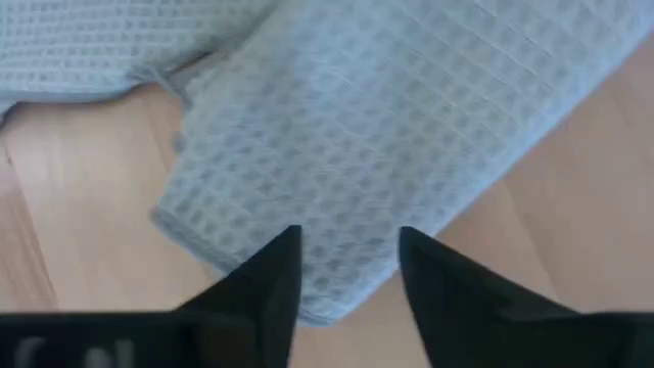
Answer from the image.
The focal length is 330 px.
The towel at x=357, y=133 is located 4.6 centimeters from the end effector's fingertips.
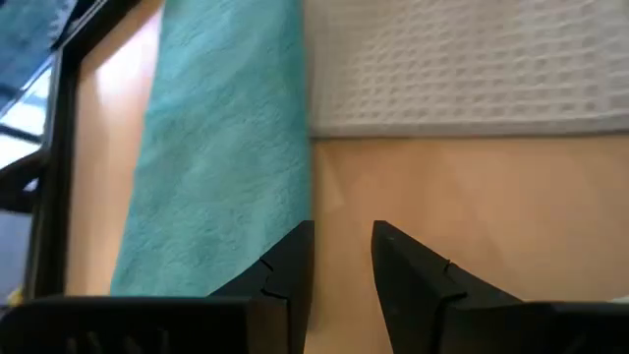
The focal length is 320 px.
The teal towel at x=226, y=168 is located 10.8 centimeters from the end effector's fingertips.
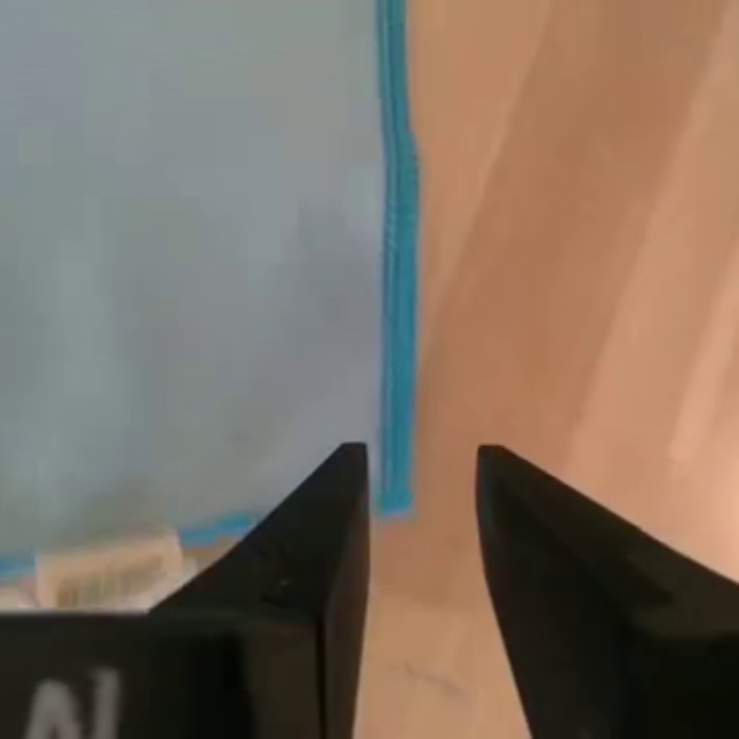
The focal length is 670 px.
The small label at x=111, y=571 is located 6.0 centimeters from the end effector's fingertips.
